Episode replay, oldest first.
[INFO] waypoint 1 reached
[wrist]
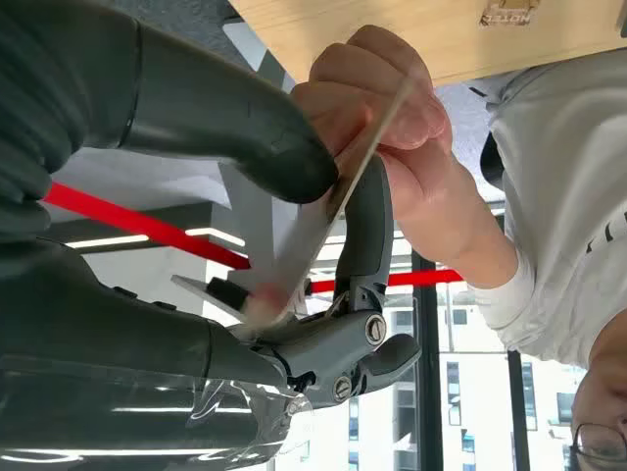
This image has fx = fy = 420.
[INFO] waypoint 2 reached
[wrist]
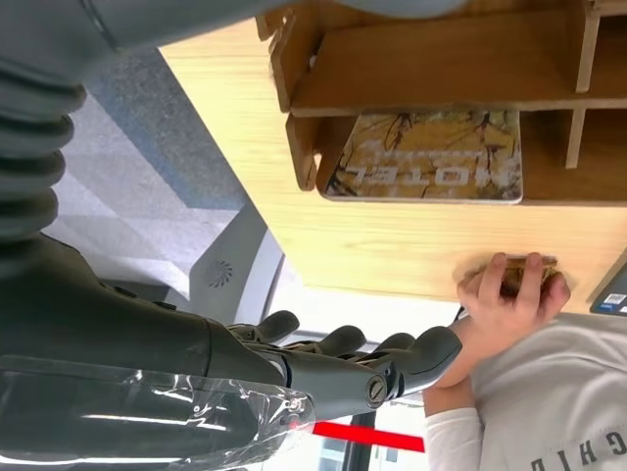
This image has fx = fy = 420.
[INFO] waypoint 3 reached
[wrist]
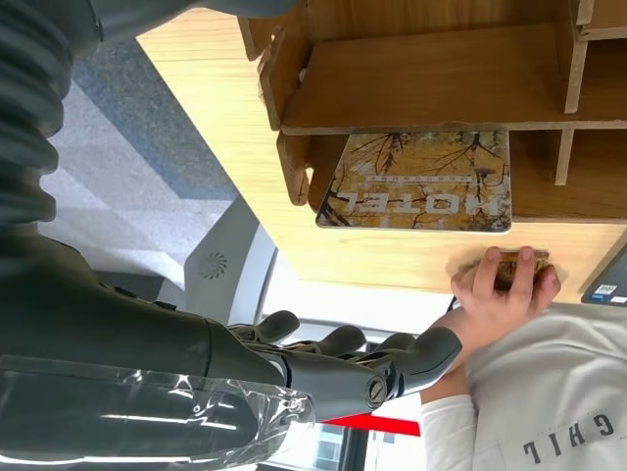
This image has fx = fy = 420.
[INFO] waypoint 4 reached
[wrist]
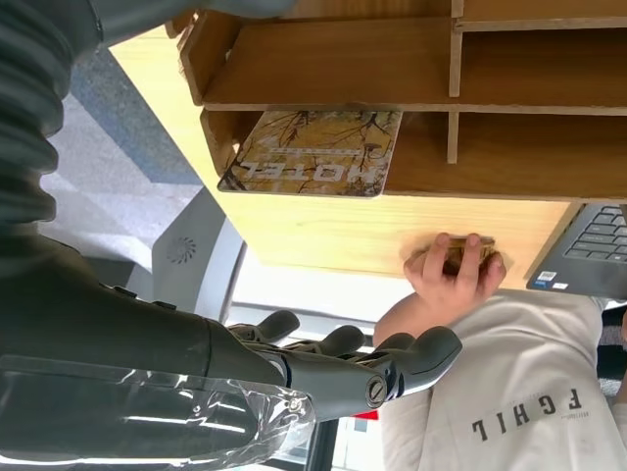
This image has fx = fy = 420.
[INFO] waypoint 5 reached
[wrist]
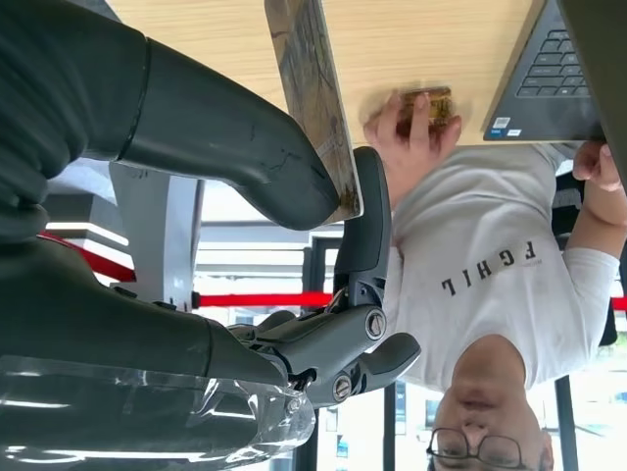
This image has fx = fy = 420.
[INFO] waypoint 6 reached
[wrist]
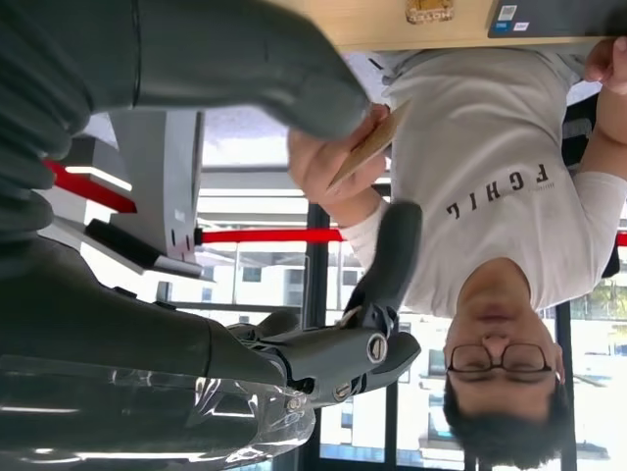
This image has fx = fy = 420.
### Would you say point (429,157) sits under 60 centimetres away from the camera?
No.

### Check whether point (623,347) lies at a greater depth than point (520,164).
Yes.

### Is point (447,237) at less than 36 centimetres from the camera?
No.

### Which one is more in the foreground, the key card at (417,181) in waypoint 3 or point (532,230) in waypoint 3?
The key card at (417,181) in waypoint 3 is in front.

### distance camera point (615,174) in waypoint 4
Somewhere near 15.4 centimetres.

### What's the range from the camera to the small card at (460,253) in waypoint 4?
It's roughly 51.3 centimetres from the lens.

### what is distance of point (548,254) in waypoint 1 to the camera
It's roughly 66.9 centimetres from the lens.

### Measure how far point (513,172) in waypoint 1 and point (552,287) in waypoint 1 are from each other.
22.2 centimetres or so.

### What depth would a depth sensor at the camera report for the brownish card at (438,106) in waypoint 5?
Approximately 52.6 centimetres.

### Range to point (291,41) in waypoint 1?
Its depth is about 48.9 centimetres.

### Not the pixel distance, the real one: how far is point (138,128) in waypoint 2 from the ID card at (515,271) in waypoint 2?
That's roughly 169.8 centimetres.

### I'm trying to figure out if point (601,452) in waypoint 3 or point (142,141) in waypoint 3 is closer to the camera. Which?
Point (601,452) in waypoint 3.

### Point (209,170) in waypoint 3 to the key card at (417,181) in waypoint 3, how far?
I'd say 195.0 centimetres.

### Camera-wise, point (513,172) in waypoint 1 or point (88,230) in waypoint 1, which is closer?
Looks like point (513,172) in waypoint 1.

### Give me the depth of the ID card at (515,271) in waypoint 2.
Maybe 47.6 centimetres.

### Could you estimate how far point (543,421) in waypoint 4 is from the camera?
Point (543,421) in waypoint 4 sits about 68.4 centimetres away.

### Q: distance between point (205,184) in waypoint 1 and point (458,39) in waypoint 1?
About 288.0 centimetres apart.

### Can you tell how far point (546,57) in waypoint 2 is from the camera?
I'd say 14.4 centimetres.

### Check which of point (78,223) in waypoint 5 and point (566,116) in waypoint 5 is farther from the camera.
It would be point (78,223) in waypoint 5.

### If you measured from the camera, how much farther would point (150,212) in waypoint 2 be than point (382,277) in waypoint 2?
183.5 centimetres.

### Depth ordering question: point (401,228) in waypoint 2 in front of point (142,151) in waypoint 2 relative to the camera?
Yes.

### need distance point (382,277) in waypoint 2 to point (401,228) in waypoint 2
Looks like 12.4 centimetres.

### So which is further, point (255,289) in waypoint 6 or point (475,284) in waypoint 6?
Point (255,289) in waypoint 6 is more distant.

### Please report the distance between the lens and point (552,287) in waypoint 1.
It's about 66.0 centimetres away.

